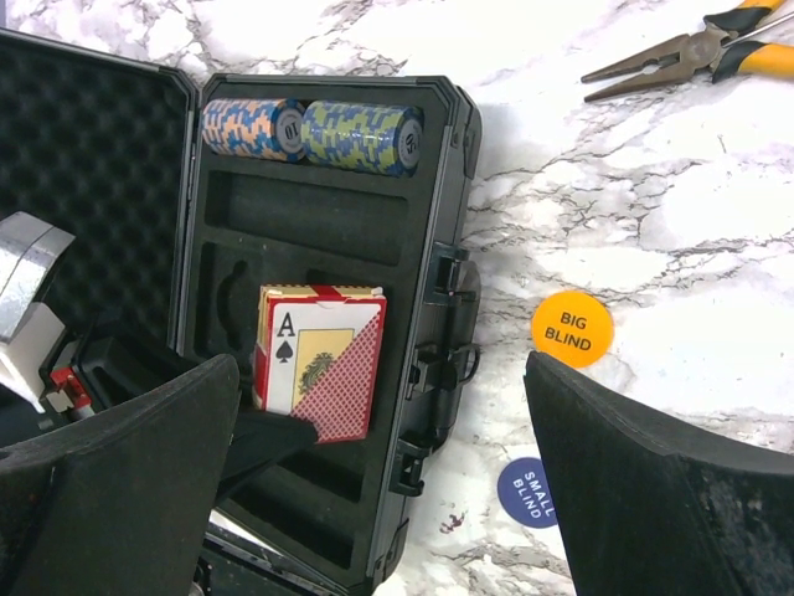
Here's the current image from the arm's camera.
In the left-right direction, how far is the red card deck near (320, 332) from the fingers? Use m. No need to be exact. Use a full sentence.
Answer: The arm's lateral step to align the jaws with the red card deck near (320, 332) is 0.04 metres to the left.
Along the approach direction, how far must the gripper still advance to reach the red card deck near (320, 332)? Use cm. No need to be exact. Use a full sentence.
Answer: The approach-axis offset between the TCP and the red card deck near (320, 332) is 8 centimetres.
